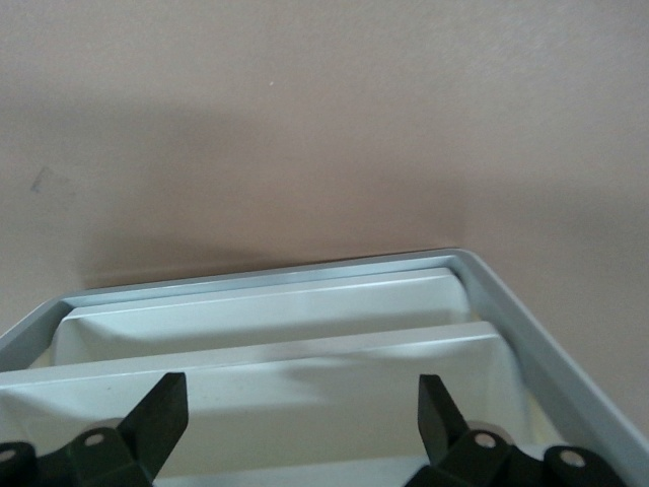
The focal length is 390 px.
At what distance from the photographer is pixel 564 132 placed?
23.2 centimetres

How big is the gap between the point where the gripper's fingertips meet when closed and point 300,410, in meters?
0.039

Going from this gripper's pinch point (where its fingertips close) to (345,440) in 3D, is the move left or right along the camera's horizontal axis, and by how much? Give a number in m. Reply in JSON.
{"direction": "right", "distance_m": 0.020}

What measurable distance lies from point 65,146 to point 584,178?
12.55 inches

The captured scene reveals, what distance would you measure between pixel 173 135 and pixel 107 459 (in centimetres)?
18.5

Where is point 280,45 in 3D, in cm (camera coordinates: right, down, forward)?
(-2.6, -11.0, 21.3)

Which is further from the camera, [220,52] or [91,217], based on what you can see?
[91,217]

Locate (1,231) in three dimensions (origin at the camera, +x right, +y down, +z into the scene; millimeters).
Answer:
(-215, -11, 257)

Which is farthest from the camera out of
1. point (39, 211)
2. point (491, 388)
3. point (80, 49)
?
point (39, 211)

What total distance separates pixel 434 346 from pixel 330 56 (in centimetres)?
16.2

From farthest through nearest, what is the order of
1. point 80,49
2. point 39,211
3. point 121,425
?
point 39,211 > point 80,49 > point 121,425

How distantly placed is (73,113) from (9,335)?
13.3 centimetres

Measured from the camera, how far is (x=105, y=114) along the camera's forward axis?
227 millimetres

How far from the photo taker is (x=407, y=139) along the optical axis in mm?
234

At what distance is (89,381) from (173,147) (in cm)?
13.5

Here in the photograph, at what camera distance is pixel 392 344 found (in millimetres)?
183

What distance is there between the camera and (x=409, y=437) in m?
0.207

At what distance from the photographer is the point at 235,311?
0.827ft

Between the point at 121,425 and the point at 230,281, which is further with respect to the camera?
the point at 230,281

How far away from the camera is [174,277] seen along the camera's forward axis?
0.890ft

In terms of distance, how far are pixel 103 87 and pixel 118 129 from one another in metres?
0.023

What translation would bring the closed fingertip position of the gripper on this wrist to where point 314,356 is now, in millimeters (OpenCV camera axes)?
(4, -11, 20)

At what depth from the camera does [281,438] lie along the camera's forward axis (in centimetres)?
20.5

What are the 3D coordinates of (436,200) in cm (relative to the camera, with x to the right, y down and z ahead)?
(6.9, -3.0, 24.9)

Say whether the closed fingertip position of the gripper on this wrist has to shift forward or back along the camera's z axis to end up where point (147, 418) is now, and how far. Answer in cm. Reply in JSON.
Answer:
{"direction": "back", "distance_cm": 4.7}

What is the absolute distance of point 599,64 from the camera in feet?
0.711

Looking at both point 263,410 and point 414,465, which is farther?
point 263,410
